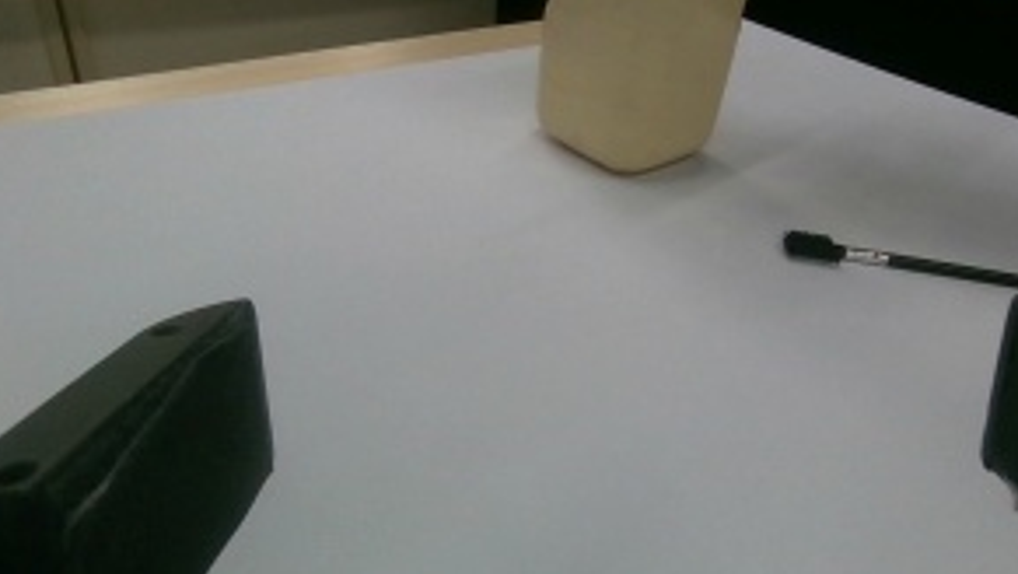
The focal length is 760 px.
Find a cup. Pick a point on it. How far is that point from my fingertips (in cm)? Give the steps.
Where the fingertips would meet: pixel (614, 327), depth ≈ 11.4 cm
Cup: pixel (645, 12), depth ≈ 35.2 cm
Forward = object depth − fingertip depth = 35.2 − 11.4 = 23.8 cm
Right of the fingertips ≈ 3.5 cm
Down from the fingertips ≈ -13.0 cm
Distance = √(forward² + right² + down²) = √(23.8² + 3.5² + (-13.0)²) = 27.3 cm
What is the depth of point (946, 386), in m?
0.287
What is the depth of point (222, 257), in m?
0.301
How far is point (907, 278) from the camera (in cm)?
35.2
